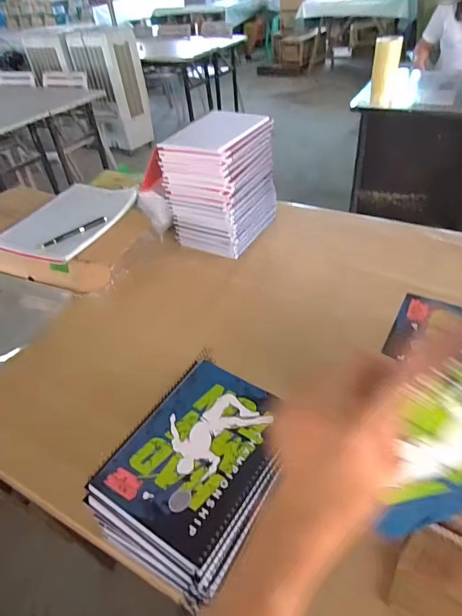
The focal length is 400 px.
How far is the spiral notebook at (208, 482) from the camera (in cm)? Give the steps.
Edge pixels: (259, 387), (144, 532)
Real size ≈ 21.2 cm
Apparent size = √((259 - 144)² + (532 - 387)²) = 185 px
Depth = focal length · real size / apparent size = 400 · 21.2 / 185 = 45.8 cm
